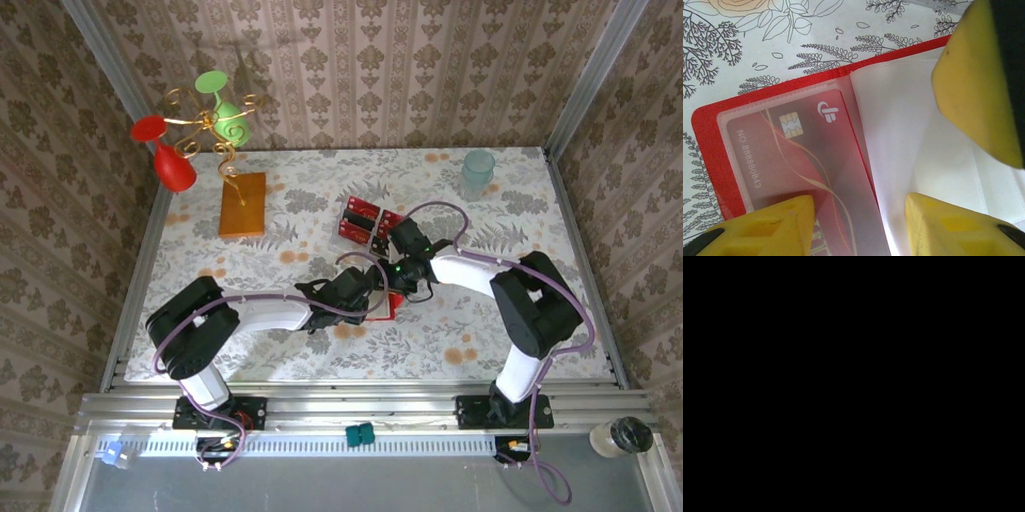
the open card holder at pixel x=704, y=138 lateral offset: 2.9 inches left
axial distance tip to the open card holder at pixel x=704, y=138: 0.6 inches
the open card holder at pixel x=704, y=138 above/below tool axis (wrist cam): 1.0 inches up
